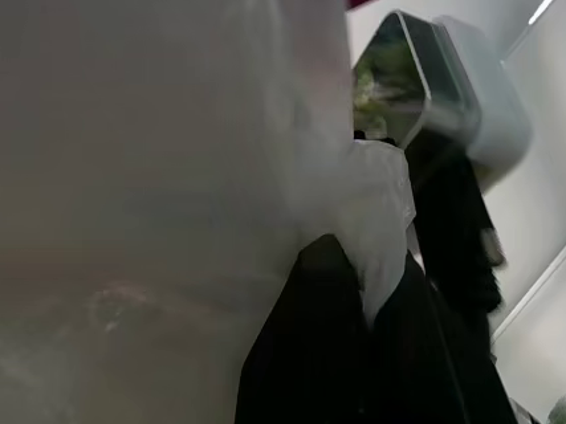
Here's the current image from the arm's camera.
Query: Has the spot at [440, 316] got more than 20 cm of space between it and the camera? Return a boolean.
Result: false
